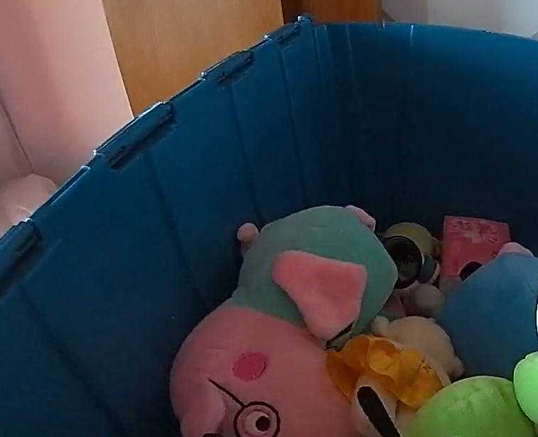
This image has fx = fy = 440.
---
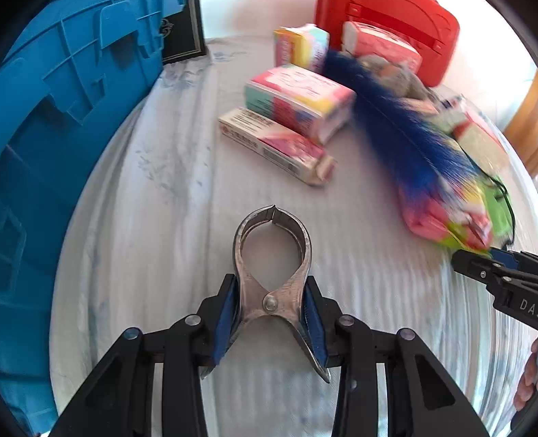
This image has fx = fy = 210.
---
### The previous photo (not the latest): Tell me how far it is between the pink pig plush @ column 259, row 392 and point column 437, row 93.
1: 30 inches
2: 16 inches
2: 16 inches

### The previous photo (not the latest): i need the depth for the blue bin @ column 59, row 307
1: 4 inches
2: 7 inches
2: 7 inches

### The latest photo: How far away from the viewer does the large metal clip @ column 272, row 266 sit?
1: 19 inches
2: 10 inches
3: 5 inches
3: 5 inches

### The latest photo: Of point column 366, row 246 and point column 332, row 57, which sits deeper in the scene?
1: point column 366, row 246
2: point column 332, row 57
2: point column 332, row 57

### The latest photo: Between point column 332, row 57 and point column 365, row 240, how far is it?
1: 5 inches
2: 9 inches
2: 9 inches

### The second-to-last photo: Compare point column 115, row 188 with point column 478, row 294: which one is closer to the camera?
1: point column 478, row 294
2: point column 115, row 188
2: point column 115, row 188

